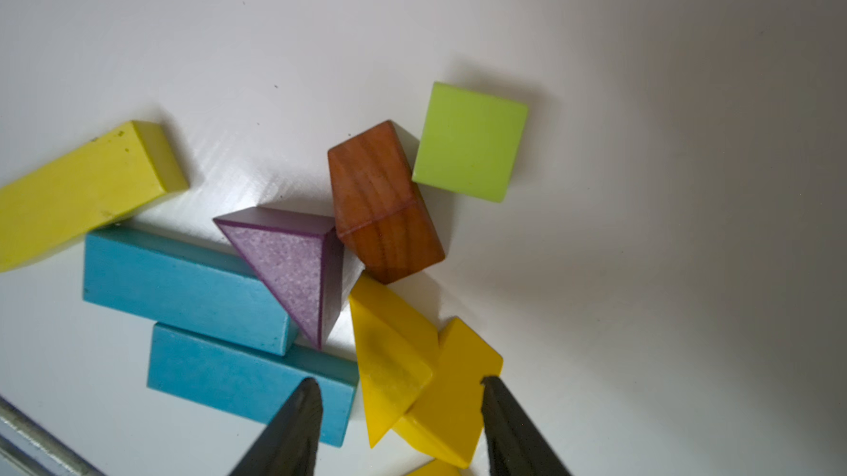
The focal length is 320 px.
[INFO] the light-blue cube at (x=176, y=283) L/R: left
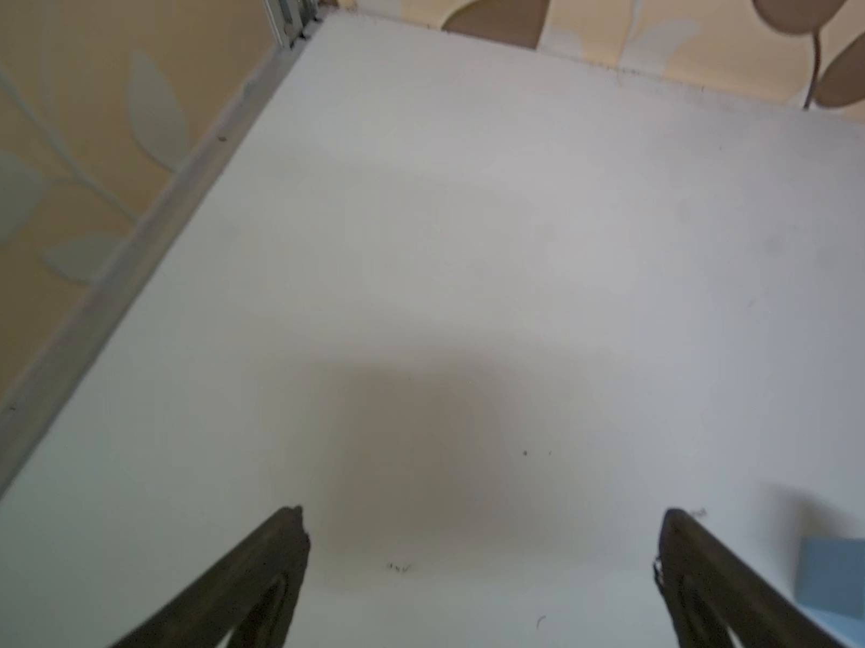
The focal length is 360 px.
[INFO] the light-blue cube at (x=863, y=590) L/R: right
